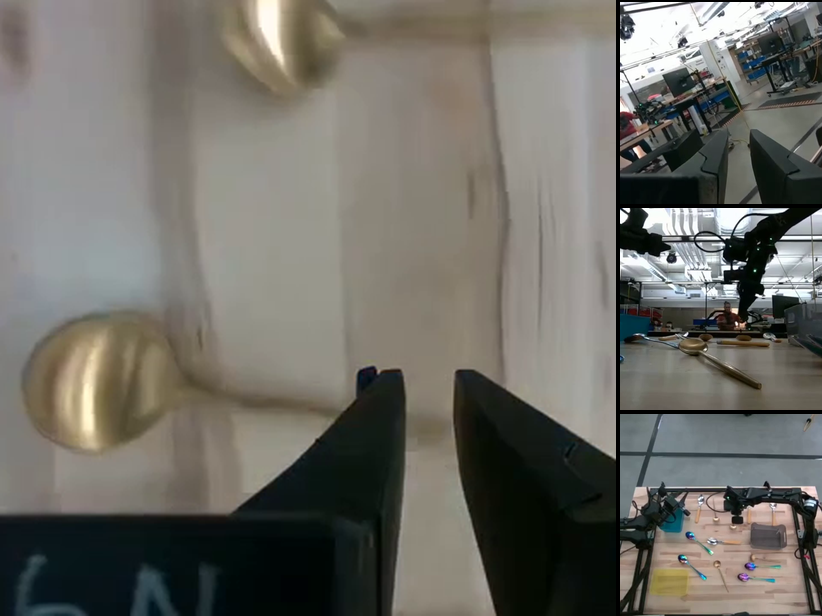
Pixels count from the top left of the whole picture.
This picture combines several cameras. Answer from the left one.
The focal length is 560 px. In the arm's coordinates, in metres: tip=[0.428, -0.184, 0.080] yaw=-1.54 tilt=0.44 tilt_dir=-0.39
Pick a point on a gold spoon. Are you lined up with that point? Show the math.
Gold spoon: at (100, 380)
Going straight down, the gripper lands at: (374, 367)
Error right in the picture ≈ -0.084 m
Error up in the picture ≈ -0.003 m
Picture right, in the arm's axes = (cos(yaw), sin(yaw)) = (cos(-1.54), sin(-1.54)) = (0.031, -1.000)
Picture up, in the arm's axes = (-sin(yaw), cos(yaw)) = (1.000, 0.031)
Move = error right × picture right + error up × picture up = -0.084 × (0.031, -1.000) + (-0.003) × (1.000, 0.031) = (-0.006, 0.084) m
Target = tip + move = (0.428, -0.184) + (-0.006, 0.084) = (0.422, -0.100) m
Length of the move = √((-0.006)² + 0.084²) = 0.084 m
Lined up (within 0.02 m)? 0.084 ≥ 0.02, so no
